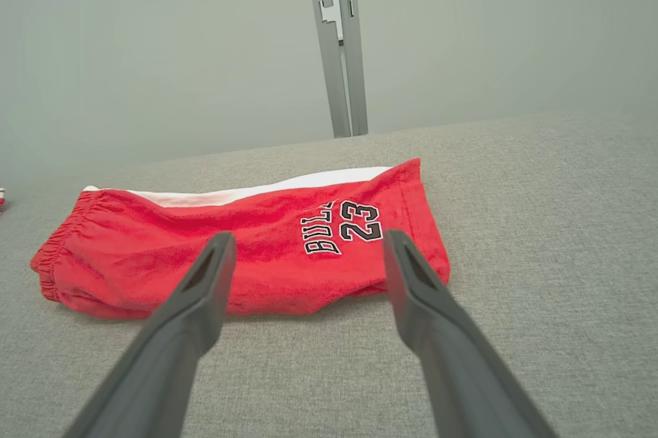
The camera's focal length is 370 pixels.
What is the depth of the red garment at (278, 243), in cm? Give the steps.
Real span ~ 31.9 cm
Edge pixels: (30, 264), (437, 230)
Span in pixels = sqrt((437 - 30)**2 + (264 - 230)**2) = 408 px
Distance = focal length * real span / span in pixels = 370 * 31.9 / 408 = 28.9 cm
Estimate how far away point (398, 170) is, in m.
0.318
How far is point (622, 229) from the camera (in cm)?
25.7
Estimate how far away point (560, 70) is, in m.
0.670
